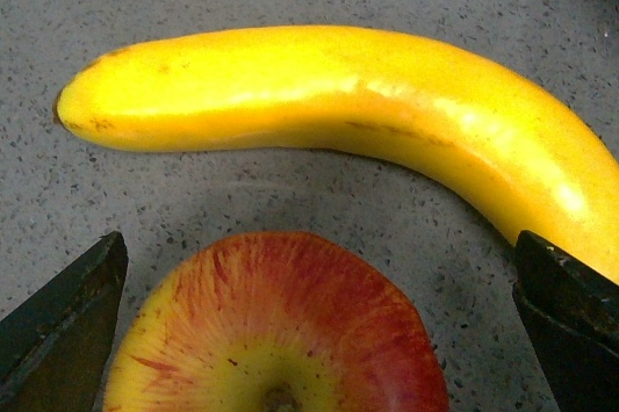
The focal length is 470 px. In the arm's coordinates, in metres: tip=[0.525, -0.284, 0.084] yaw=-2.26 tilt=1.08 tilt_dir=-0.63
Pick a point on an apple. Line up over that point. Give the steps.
Apple: at (282, 334)
Where the gripper would land: (310, 240)
Offset right in the picture ≈ -0.006 m
Offset up in the picture ≈ -0.021 m
Picture right, in the arm's axes = (cos(yaw), sin(yaw)) = (cos(-2.26), sin(-2.26)) = (-0.636, -0.772)
Picture up, in the arm's axes = (-sin(yaw), cos(yaw)) = (0.772, -0.636)
Move = offset right × picture right + offset up × picture up = -0.006 × (-0.636, -0.772) + (-0.021) × (0.772, -0.636) = (-0.012, 0.018) m
Goal = tip + move = (0.525, -0.284) + (-0.012, 0.018) = (0.513, -0.266) m
Distance to move = √((-0.012)² + 0.018²) = 0.022 m
Lined up to begin with (within 0.02 m)? 0.022 ≥ 0.02, so no
